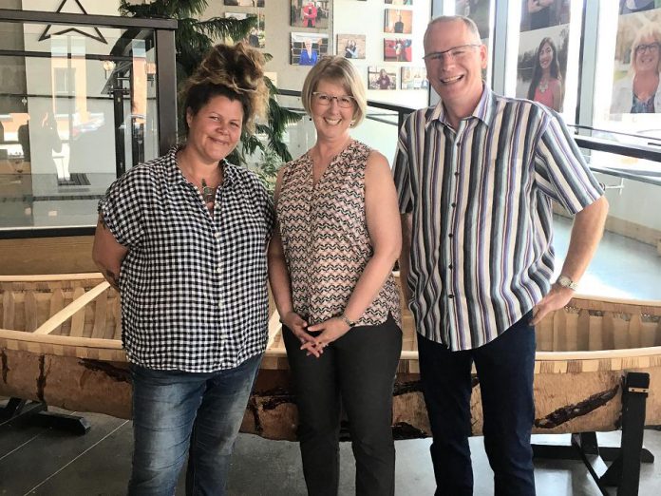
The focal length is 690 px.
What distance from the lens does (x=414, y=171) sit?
6.25 ft

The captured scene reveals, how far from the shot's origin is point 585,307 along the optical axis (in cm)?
304

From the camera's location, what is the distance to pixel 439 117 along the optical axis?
1.84 meters

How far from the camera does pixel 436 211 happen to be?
184 centimetres

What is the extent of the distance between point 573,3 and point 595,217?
4.96 metres

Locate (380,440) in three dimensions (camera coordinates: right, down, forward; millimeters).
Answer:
(135, 519, 1862)

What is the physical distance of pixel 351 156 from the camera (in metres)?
1.81

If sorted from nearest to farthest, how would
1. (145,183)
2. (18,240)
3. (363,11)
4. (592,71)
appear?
(145,183), (18,240), (592,71), (363,11)

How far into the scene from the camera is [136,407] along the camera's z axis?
1.71 m

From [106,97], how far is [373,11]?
618cm

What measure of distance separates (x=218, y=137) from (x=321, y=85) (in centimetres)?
29

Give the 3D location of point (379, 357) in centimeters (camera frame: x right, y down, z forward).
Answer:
(13, 29, 182)

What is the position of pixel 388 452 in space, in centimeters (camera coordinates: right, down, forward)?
(16, 56, 189)

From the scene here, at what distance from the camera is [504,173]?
176 centimetres

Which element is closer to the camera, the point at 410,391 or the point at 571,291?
the point at 571,291

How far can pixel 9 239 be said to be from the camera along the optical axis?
12.9 feet

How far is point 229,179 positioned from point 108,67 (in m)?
2.60

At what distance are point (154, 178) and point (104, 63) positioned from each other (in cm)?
265

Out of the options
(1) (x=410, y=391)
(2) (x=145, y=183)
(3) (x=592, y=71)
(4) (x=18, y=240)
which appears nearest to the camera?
(2) (x=145, y=183)

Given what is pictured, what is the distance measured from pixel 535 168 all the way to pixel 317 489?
1.06m

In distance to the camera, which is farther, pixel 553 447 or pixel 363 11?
pixel 363 11

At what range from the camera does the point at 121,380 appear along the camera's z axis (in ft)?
7.95

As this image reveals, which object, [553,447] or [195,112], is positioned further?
[553,447]
